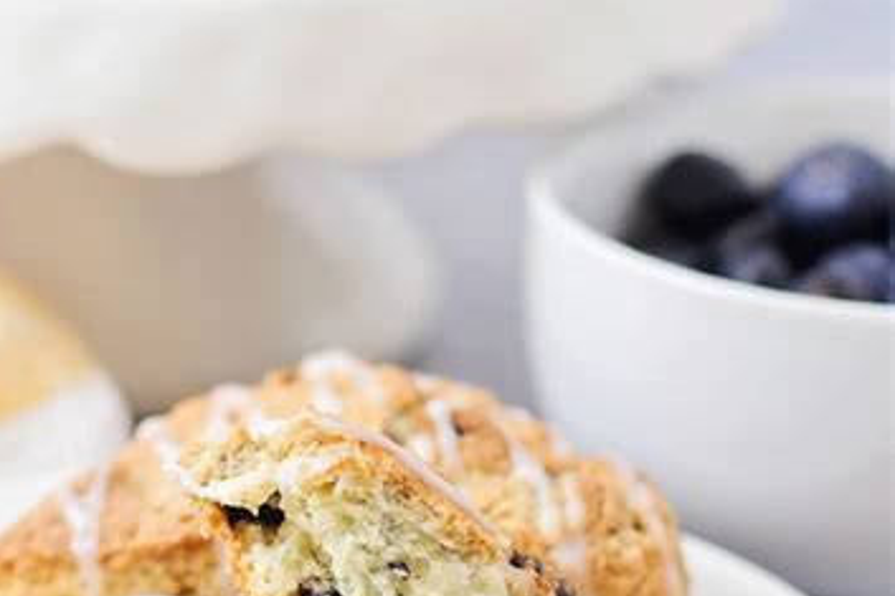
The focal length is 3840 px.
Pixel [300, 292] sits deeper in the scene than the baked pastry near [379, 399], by 160 mm.
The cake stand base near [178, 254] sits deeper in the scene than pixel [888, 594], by 111 mm.
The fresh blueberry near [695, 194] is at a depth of 656 mm.
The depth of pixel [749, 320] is 593 mm.
